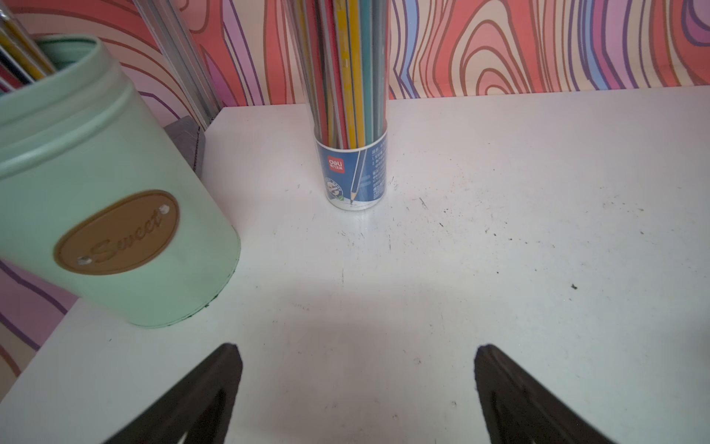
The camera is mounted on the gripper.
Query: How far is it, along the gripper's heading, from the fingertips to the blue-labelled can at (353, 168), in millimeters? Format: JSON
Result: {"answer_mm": 140}
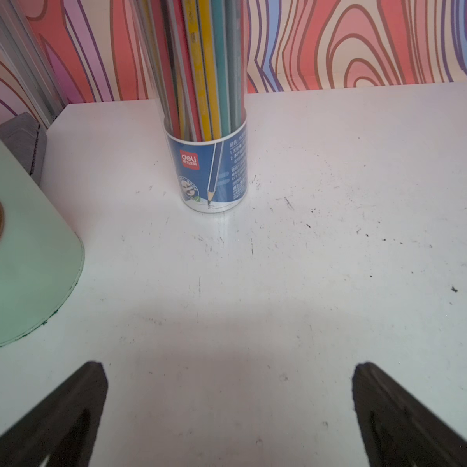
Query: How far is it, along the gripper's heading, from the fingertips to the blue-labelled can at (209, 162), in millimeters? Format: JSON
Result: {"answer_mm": 130}
